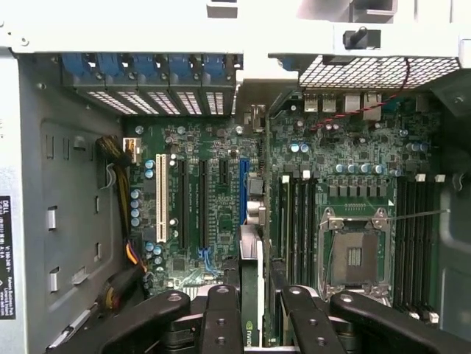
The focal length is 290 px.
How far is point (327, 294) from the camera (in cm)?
29.8
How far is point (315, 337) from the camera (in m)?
0.075
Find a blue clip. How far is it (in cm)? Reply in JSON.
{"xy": [110, 63], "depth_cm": 16.8}
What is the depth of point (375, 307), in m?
0.093
